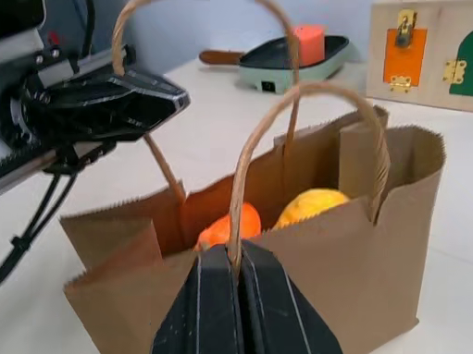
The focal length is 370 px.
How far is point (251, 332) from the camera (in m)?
0.063
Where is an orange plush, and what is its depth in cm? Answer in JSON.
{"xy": [215, 235], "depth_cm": 23.6}
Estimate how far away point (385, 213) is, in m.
0.179
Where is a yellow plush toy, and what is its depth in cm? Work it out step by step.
Location: (312, 202)
Opposite edges: (279, 217), (338, 191)
Size in the image = √((338 - 279)² + (217 - 191)²) = 64 px
Actual size ≈ 4.1 cm
Depth = focal length × actual size / size in the image = 370 × 4.1 / 64 = 23.7 cm
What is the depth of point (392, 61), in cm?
51.6
